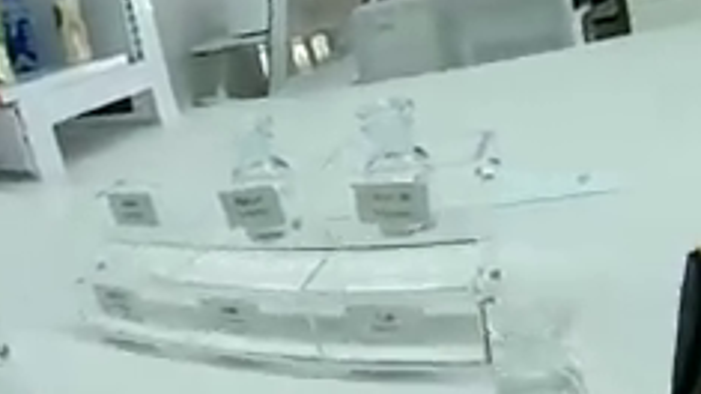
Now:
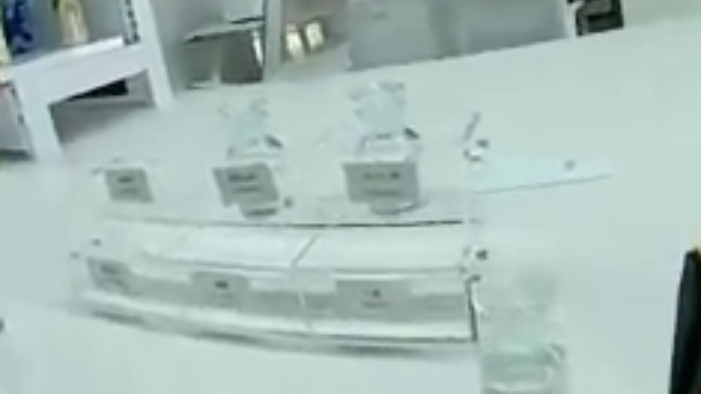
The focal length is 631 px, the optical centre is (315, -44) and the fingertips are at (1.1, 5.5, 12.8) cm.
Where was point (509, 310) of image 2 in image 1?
[526, 336]
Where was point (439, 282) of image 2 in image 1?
[452, 302]
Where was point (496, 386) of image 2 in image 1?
out of view
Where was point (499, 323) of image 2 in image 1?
[515, 349]
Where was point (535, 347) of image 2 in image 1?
[551, 372]
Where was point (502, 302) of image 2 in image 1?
[518, 328]
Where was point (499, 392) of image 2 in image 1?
out of view
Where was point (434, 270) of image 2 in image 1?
[446, 290]
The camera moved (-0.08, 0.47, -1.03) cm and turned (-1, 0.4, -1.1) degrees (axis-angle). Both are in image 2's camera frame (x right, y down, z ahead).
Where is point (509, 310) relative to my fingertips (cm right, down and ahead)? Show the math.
In image 1: (526, 336)
Lens distortion: too large to triangulate
Depth by eye ≈ 23.4 cm
Right of the camera ≈ 8.5 cm
Down from the camera ≈ 15.4 cm
From the fingertips = (right, down, depth) - fingertips = (8.5, 15.4, 23.4) - (1.1, 5.5, 12.8) = (7.4, 9.9, 10.6) cm
If I closed now, would that point be between the fingertips? no
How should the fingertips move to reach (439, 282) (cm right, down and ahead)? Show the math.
In image 1: (452, 302)
Lens distortion: too large to triangulate
Depth by eye ≈ 34.5 cm
Right of the camera ≈ 7.7 cm
Down from the camera ≈ 20.0 cm
From the fingertips = (right, down, depth) - fingertips = (7.7, 20.0, 34.5) - (1.1, 5.5, 12.8) = (6.6, 14.5, 21.7) cm
If I closed now, would that point be between the fingertips? no
